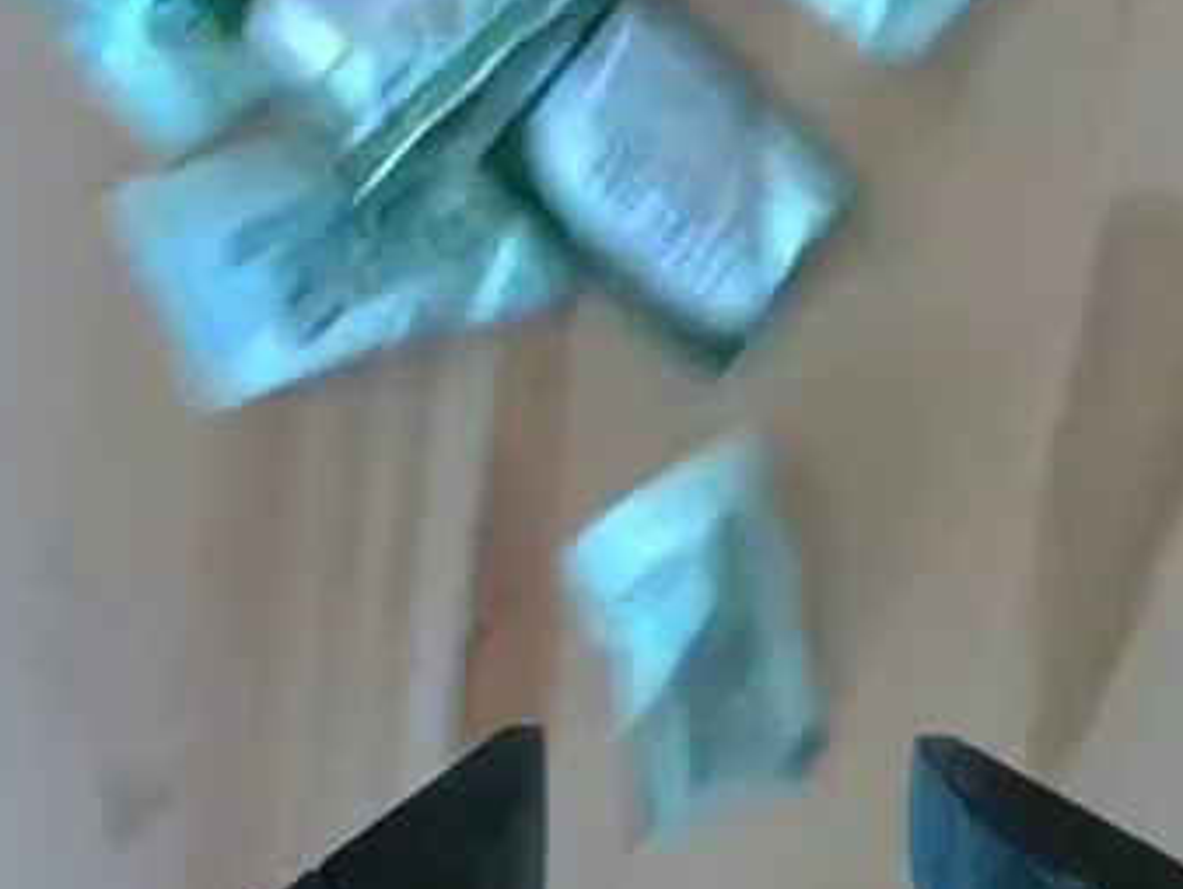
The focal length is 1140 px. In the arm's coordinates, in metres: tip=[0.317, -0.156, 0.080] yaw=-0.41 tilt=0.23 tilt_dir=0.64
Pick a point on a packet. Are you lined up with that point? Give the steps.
Packet: pixel (684, 558)
Going straight down, the gripper lands at: (650, 643)
Error right in the picture ≈ 0.006 m
Error up in the picture ≈ 0.014 m
Picture right, in the arm's axes = (cos(yaw), sin(yaw)) = (cos(-0.41), sin(-0.41)) = (0.917, -0.399)
Picture up, in the arm's axes = (-sin(yaw), cos(yaw)) = (0.399, 0.917)
Move = error right × picture right + error up × picture up = 0.006 × (0.917, -0.399) + 0.014 × (0.399, 0.917) = (0.011, 0.010) m
Target = tip + move = (0.317, -0.156) + (0.011, 0.010) = (0.328, -0.146) m
Distance to move = √(0.011² + 0.010²) = 0.015 m
Lined up (within 0.02 m)? 0.015 < 0.02, so yes
